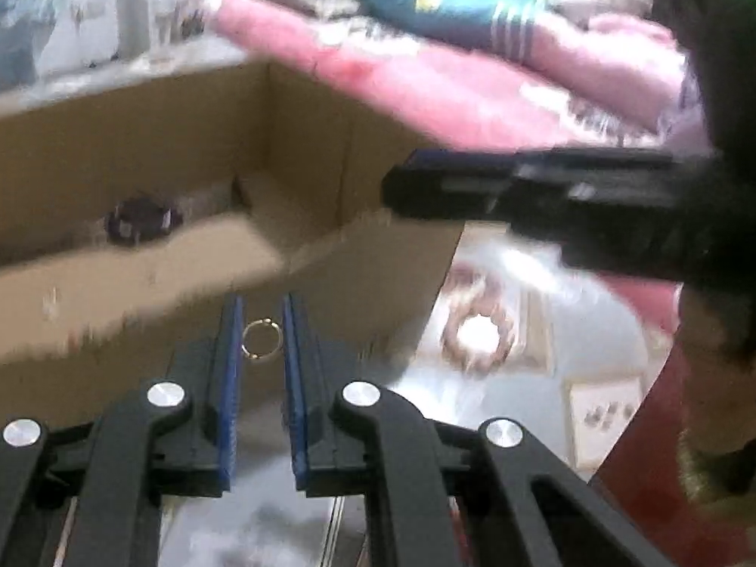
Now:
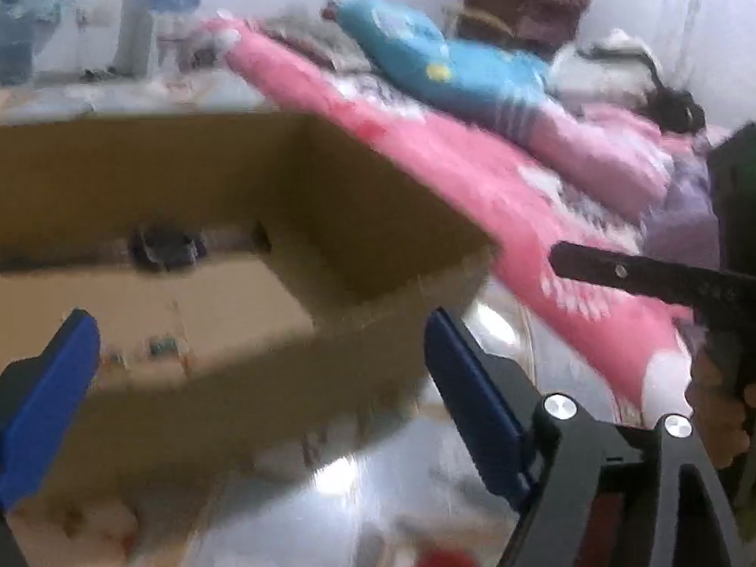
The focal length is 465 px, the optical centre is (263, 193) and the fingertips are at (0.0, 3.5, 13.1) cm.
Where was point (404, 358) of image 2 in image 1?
[381, 293]
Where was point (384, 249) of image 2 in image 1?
[356, 185]
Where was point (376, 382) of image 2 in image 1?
[365, 331]
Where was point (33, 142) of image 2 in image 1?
out of view
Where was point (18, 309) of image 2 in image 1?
[2, 306]
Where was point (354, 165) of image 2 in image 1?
[316, 103]
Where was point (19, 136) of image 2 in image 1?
out of view
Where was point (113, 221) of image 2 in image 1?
[92, 203]
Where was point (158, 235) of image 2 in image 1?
[134, 209]
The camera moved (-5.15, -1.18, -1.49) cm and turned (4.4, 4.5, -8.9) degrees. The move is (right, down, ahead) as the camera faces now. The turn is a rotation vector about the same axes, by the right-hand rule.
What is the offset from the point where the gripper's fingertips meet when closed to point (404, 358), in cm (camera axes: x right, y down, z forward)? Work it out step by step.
Same point in image 1: (381, 293)
Lens distortion: too large to triangulate
Depth: about 26.5 cm
Right of the camera: about 8.7 cm
Down from the camera: about 10.2 cm
Offset = (right, down, depth) - fingertips = (8.7, 10.2, 26.5) - (0.0, 3.5, 13.1) = (8.7, 6.7, 13.4) cm
Between the fingers? no
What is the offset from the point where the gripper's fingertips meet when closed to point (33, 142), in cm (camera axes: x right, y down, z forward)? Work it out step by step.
Same point in image 1: out of view, so can't triangulate
Depth: about 29.5 cm
Right of the camera: about -16.0 cm
Down from the camera: about -3.6 cm
Offset = (right, down, depth) - fingertips = (-16.0, -3.6, 29.5) - (0.0, 3.5, 13.1) = (-16.0, -7.1, 16.4) cm
Between the fingers? no
